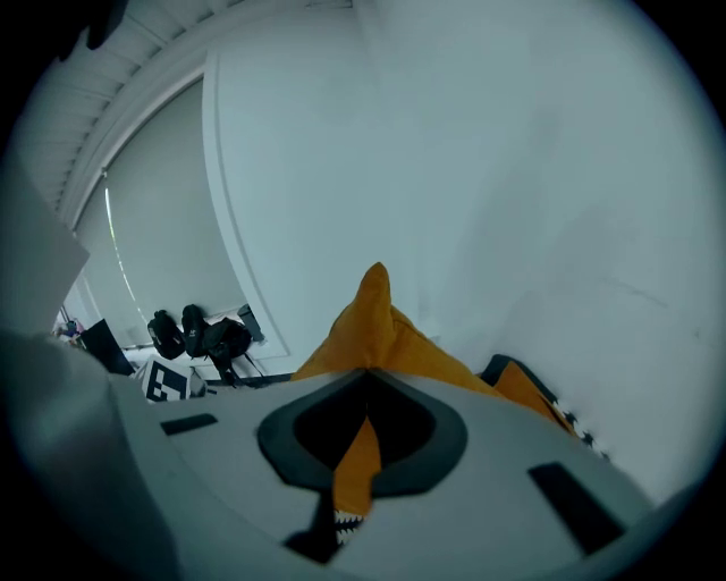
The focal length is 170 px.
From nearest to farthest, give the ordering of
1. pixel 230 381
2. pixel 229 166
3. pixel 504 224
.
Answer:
pixel 504 224 < pixel 229 166 < pixel 230 381

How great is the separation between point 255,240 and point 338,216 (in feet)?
1.53

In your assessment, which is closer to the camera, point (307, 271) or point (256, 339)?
point (307, 271)

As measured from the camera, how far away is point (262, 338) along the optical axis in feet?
3.61

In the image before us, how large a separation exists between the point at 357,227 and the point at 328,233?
0.15 m

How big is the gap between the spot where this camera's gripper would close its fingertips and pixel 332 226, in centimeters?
82.2

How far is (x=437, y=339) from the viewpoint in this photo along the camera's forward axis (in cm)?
87.1

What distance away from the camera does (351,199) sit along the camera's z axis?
77.5cm

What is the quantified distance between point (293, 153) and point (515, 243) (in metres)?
0.95

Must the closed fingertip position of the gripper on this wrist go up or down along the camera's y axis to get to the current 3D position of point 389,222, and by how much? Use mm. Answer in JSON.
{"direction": "up", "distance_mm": 383}

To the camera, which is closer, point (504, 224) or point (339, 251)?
point (504, 224)

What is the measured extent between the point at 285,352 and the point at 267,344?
5.52 inches

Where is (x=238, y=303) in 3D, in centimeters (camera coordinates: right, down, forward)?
(-97.6, 11.5, 109.8)

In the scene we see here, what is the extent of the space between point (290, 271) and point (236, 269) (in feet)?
1.12

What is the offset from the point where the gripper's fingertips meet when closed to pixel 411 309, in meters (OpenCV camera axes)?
(0.252, 0.070, 0.876)

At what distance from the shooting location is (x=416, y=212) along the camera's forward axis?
751mm

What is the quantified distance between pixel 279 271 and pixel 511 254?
994 mm

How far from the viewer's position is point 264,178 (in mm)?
688

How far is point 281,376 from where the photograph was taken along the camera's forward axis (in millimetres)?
1173

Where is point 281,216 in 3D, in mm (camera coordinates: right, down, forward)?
(-442, -364, 773)

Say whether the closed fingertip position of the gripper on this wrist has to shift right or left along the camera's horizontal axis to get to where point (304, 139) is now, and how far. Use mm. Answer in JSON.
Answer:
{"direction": "left", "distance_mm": 302}

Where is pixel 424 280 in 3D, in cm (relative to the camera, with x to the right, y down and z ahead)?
(27.8, -3.7, 83.6)

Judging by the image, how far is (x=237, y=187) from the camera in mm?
683

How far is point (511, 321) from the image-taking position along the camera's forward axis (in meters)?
0.35

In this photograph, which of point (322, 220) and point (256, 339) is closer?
point (322, 220)

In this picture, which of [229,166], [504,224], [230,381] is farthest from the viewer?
[230,381]

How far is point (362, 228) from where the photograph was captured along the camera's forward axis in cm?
83.8
